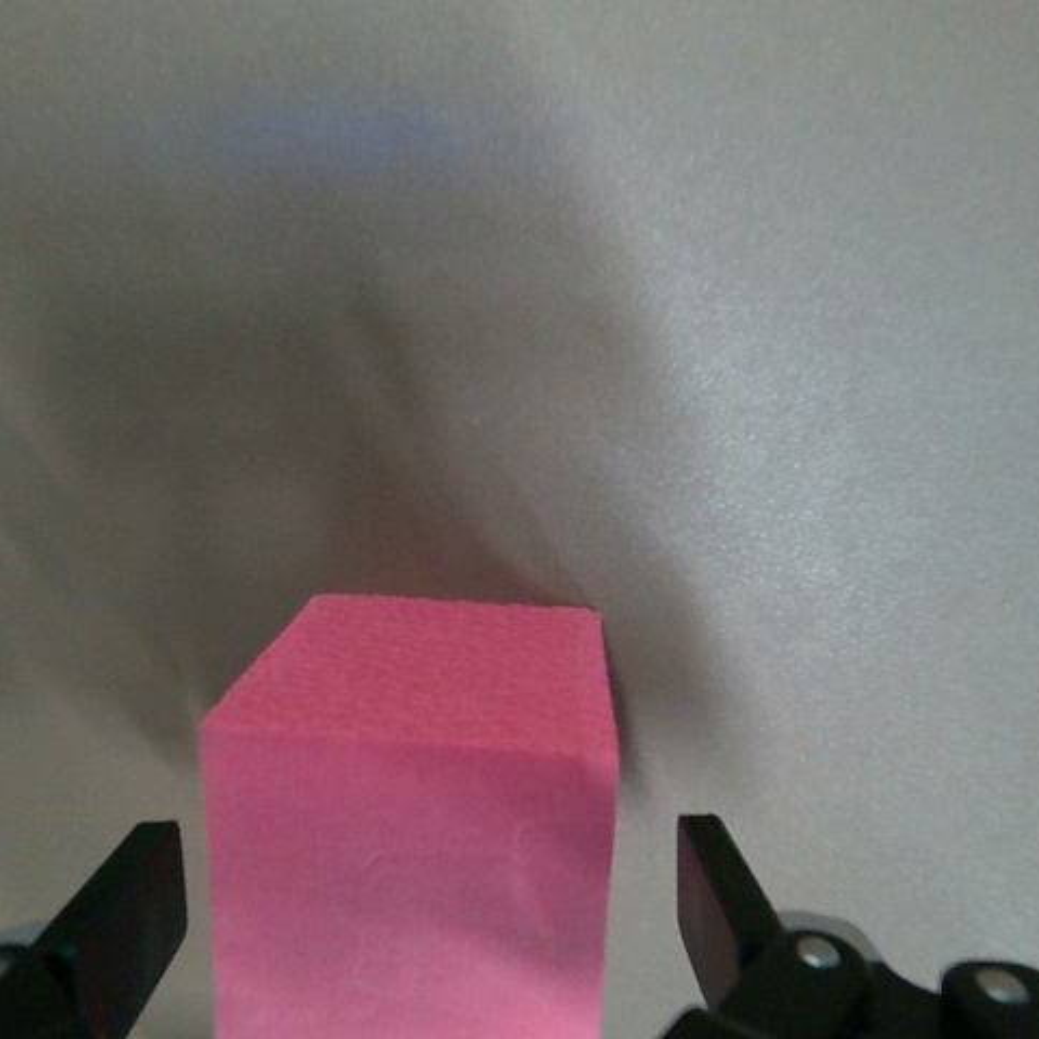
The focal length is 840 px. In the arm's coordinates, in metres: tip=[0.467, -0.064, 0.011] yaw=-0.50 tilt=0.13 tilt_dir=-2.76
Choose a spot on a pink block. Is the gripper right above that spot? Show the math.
Pink block: pixel (412, 756)
Where the gripper would land: (442, 788)
Error right in the image ≈ 0.005 m, after correcting for the viewing angle (in raw pixels, the point is left of the landing spot)
Error up in the image ≈ 0.043 m
Image right, in the arm's axes = (cos(yaw), sin(yaw)) = (cos(-0.50), sin(-0.50)) = (0.878, -0.479)
Image up, in the arm's axes = (-sin(yaw), cos(yaw)) = (0.479, 0.878)
Move = error right × image right + error up × image up = 0.005 × (0.878, -0.479) + 0.043 × (0.479, 0.878) = (0.025, 0.035) m
Target = tip + move = (0.467, -0.064) + (0.025, 0.035) = (0.492, -0.029) m
Distance to move = √(0.025² + 0.035²) = 0.043 m
Lined up (within 0.02 m)? 0.043 ≥ 0.02, so no
